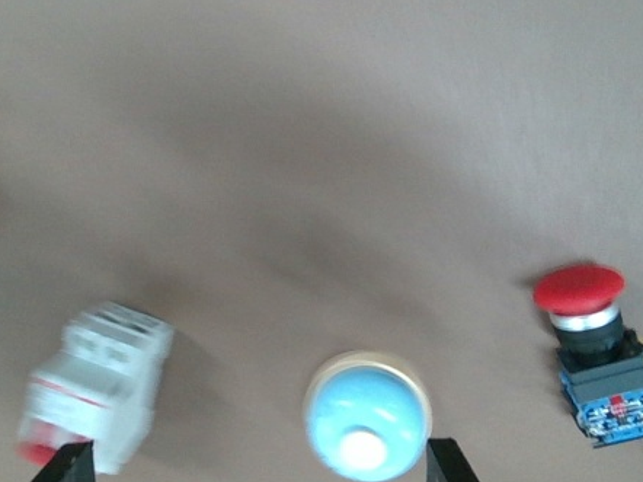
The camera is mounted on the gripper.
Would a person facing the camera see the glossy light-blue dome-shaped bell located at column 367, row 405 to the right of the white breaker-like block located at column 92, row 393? No
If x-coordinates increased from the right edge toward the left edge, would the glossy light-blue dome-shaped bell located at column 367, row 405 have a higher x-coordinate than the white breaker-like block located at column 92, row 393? No
